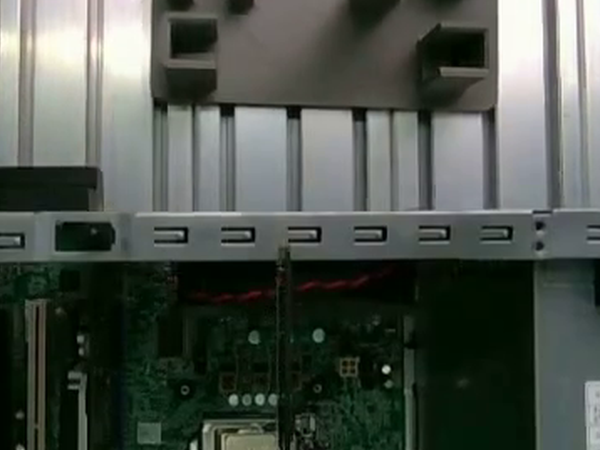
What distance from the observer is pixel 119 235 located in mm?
215

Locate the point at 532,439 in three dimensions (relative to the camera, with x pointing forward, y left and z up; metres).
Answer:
(0.250, -0.084, -0.078)

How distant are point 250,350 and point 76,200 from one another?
17.1 centimetres

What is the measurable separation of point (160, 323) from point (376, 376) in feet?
0.42

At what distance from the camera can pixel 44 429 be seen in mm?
346

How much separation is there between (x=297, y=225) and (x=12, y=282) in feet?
0.70

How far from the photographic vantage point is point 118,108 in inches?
15.03

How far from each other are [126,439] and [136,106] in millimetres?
190

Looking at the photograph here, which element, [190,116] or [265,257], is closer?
[265,257]

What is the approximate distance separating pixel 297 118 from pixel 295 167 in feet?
0.10

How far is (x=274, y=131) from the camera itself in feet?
1.29

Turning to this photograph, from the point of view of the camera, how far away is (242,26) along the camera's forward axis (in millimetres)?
389

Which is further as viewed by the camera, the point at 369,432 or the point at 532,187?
the point at 532,187

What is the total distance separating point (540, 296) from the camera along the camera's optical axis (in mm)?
249

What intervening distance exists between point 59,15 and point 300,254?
25.0 centimetres

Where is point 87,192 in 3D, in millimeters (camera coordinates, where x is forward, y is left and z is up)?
(236, 77, 12)

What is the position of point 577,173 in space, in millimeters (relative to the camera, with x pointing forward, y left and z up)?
(413, -166, 31)

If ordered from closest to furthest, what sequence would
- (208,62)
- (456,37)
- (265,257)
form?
(265,257) < (208,62) < (456,37)

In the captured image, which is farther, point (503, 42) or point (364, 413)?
point (503, 42)

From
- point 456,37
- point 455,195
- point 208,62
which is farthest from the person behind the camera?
point 455,195

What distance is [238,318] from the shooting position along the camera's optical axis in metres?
0.38

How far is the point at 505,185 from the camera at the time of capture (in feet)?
1.34

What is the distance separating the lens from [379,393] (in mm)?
385
